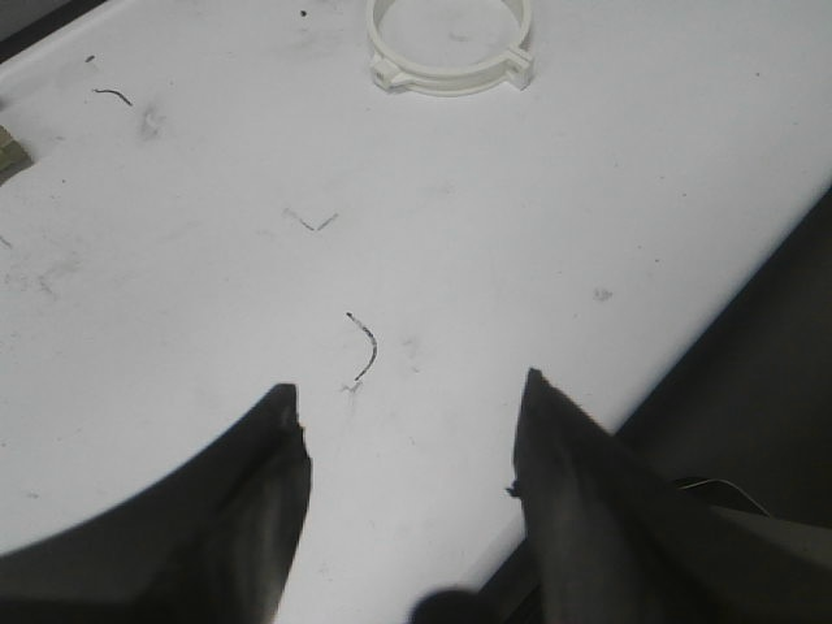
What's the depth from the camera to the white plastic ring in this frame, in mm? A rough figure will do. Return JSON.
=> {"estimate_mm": 442}
